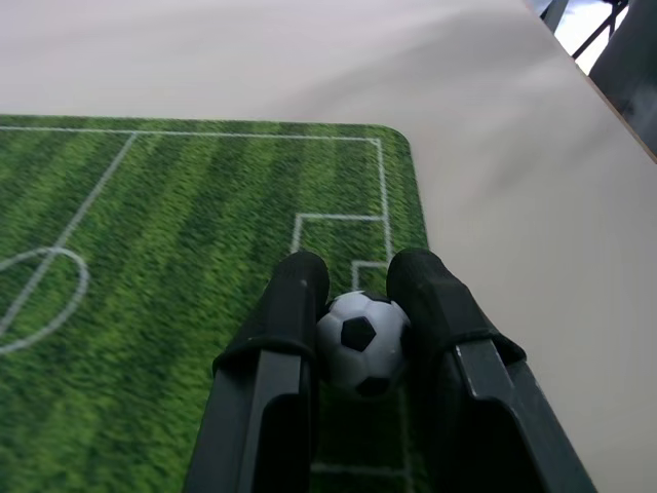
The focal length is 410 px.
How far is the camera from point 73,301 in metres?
0.112

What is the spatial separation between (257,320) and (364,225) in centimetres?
7.3

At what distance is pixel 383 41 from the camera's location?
264 mm

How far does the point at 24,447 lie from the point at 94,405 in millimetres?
16

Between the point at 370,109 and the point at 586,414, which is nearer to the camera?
the point at 586,414

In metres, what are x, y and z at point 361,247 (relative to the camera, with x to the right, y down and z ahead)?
(0.010, 0.000, 0.127)

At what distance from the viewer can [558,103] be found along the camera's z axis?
0.201 meters

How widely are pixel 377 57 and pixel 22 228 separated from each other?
0.205 meters

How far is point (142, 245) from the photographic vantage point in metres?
0.126

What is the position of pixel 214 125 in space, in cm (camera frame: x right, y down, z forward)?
(-5.1, -5.4, 17.9)

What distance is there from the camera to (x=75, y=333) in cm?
10.5

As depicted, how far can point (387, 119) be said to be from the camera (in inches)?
7.38

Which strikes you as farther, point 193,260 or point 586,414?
point 193,260

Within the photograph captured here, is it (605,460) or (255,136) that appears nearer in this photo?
(605,460)

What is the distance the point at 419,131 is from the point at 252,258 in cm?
10.0

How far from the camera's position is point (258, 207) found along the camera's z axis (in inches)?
5.48

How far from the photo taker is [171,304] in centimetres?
11.0

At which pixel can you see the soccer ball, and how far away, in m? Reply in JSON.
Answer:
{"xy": [360, 341], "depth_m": 0.077}
